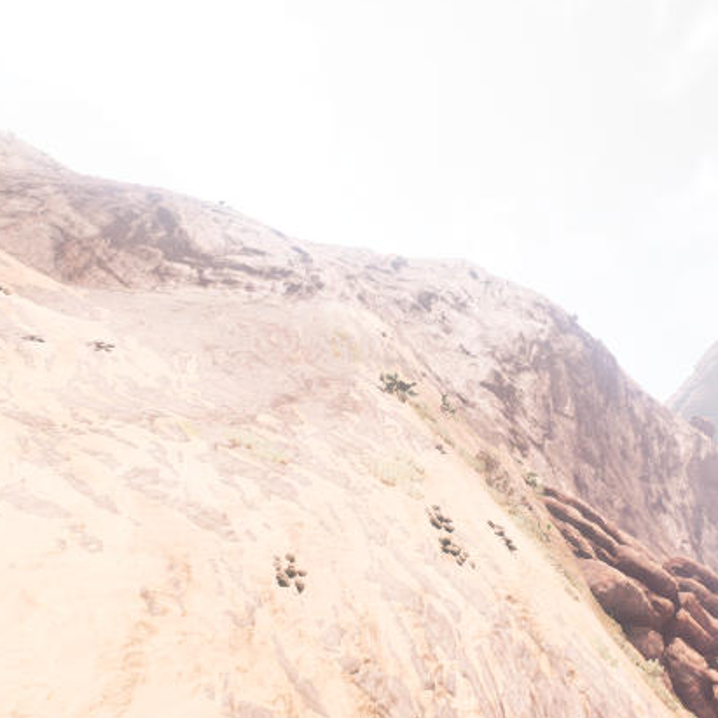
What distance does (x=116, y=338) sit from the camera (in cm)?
1318

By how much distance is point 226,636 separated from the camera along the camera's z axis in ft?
17.4

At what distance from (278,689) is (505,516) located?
33.3 ft

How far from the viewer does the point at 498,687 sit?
7235mm

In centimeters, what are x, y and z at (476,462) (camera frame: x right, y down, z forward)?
(365, 316, 1688)

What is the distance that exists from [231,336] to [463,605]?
32.7ft

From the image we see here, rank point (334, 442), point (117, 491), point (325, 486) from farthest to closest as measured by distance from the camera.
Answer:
point (334, 442) → point (325, 486) → point (117, 491)

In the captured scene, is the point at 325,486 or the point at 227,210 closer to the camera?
the point at 325,486

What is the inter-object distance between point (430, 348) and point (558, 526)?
39.2 feet

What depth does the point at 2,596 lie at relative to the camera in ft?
14.9

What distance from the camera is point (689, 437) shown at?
50513 mm

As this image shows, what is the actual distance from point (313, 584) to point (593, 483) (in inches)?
1152

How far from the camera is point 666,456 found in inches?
1823

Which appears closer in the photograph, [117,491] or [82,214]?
[117,491]

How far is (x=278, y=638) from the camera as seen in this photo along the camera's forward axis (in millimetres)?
5599

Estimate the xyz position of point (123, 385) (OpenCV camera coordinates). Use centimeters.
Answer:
(-444, 50, 1119)

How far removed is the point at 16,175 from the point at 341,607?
79.1 feet

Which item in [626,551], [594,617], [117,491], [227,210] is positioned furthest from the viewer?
[227,210]

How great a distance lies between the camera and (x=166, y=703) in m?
4.37

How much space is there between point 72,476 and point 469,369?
921 inches

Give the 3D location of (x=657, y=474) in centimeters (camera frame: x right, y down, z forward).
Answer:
(2474, 952, 4401)

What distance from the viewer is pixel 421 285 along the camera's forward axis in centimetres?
3402

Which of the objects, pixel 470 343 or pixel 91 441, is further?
pixel 470 343
